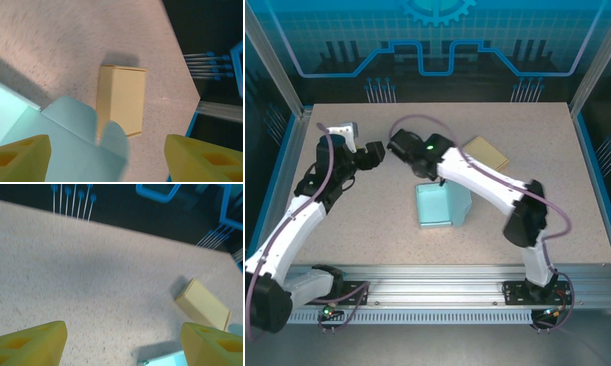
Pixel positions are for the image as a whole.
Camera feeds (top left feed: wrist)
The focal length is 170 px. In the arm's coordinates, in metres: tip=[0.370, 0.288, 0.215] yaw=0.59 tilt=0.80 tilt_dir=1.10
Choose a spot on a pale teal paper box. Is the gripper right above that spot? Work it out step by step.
Pale teal paper box: pixel (65, 121)
Going straight down, the gripper lands at: (12, 93)
Gap right in the image ≈ 0.039 m
Gap up in the image ≈ -0.028 m
Image right, in the arm's axes = (cos(yaw), sin(yaw)) = (cos(0.59), sin(0.59)) = (0.831, 0.556)
Image up, in the arm's axes = (-sin(yaw), cos(yaw)) = (-0.556, 0.831)
Move = gap right · image right + gap up · image up = 0.039 · (0.831, 0.556) + (-0.028) · (-0.556, 0.831) = (0.048, -0.002) m
Goal = tip + move = (0.370, 0.288) + (0.048, -0.002) = (0.418, 0.286) m
Length of the move = √(0.048² + (-0.002)²) = 0.048 m
Lined up (within 0.02 m)? 0.048 ≥ 0.02, so no
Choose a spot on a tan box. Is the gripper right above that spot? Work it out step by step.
Tan box: pixel (128, 100)
Going straight down, the gripper lands at: (12, 93)
Gap right in the image ≈ 0.208 m
Gap up in the image ≈ -0.035 m
Image right, in the arm's axes = (cos(yaw), sin(yaw)) = (cos(0.59), sin(0.59)) = (0.831, 0.556)
Image up, in the arm's axes = (-sin(yaw), cos(yaw)) = (-0.556, 0.831)
Move = gap right · image right + gap up · image up = 0.208 · (0.831, 0.556) + (-0.035) · (-0.556, 0.831) = (0.192, 0.087) m
Goal = tip + move = (0.370, 0.288) + (0.192, 0.087) = (0.562, 0.375) m
Length of the move = √(0.192² + 0.087²) = 0.211 m
Lined up (within 0.02 m)? 0.211 ≥ 0.02, so no
